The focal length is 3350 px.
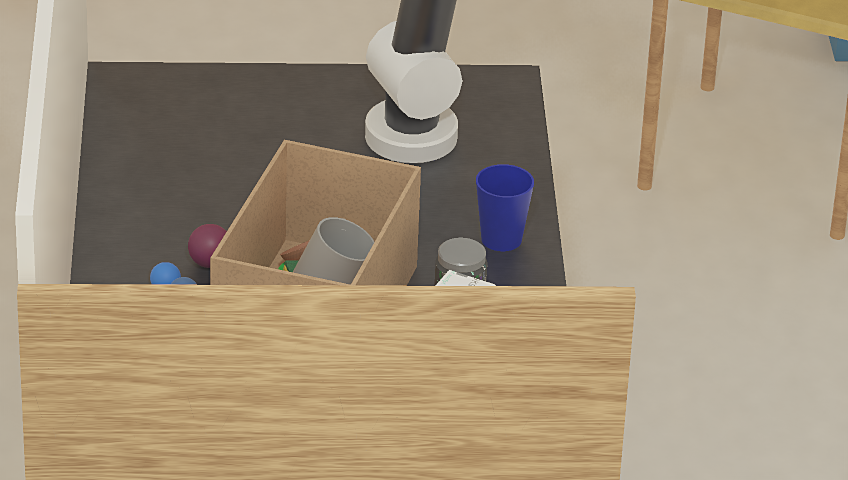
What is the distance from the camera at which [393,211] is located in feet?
14.905

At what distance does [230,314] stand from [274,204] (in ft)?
2.461

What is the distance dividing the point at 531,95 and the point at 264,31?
1.721 metres

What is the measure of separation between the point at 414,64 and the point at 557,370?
95.6cm

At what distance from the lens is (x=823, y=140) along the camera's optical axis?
6487 millimetres

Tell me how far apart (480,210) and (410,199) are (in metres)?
0.167

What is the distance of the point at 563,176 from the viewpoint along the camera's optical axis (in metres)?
6.356

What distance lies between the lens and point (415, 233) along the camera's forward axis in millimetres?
4681

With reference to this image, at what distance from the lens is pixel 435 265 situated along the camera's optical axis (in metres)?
4.581

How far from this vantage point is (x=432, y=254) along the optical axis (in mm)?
4756

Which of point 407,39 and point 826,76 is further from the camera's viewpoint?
point 826,76

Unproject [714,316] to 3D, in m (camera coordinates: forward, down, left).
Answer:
(6.009, 0.137, -0.522)

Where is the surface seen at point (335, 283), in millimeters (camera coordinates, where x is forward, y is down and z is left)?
(4404, 57, 116)

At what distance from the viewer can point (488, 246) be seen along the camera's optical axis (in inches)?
187.85

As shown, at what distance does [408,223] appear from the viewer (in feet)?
15.182

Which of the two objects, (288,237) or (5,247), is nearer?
(288,237)

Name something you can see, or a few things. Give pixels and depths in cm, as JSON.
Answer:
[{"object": "ball", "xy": [205, 243], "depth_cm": 467.0}]

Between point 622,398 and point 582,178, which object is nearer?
point 622,398
